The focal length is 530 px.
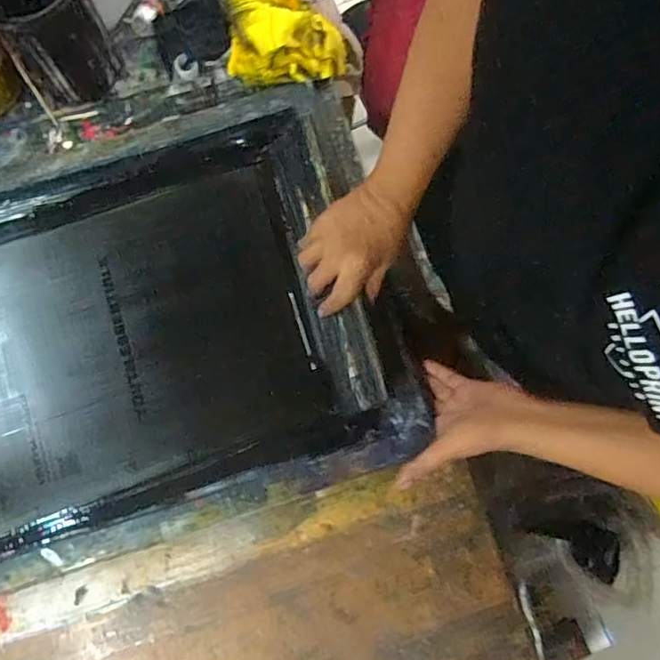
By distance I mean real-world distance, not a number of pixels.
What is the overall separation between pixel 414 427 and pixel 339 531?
15.1 cm

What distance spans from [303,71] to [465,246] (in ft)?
0.977

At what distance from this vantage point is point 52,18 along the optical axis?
20.39 inches

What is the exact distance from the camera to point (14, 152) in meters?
0.638

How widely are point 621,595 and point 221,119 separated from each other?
136.5 cm

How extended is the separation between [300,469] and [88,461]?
0.791 feet

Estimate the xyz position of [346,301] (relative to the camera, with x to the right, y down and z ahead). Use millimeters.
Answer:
(16, -30, 544)

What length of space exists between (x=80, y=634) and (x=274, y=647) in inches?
8.28

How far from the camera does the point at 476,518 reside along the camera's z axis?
24.15 inches

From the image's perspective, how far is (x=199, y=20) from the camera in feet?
2.130

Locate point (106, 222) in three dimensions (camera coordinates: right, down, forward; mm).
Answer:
(-273, -131, 630)

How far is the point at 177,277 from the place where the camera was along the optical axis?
63.9cm

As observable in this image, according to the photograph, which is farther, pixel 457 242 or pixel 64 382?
pixel 457 242

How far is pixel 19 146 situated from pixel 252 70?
305 millimetres

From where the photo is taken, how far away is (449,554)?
60.7cm

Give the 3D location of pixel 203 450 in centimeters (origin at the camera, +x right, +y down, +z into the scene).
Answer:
(-14.5, 13.7, 59.8)

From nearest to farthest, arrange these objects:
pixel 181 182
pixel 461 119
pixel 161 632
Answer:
pixel 461 119 < pixel 161 632 < pixel 181 182

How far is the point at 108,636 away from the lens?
1.871 ft

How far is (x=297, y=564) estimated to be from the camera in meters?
0.595

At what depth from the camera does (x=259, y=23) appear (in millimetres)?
620

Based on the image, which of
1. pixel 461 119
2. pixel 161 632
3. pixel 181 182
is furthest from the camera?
pixel 181 182

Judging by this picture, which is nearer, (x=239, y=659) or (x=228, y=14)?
(x=239, y=659)

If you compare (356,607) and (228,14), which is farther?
(228,14)
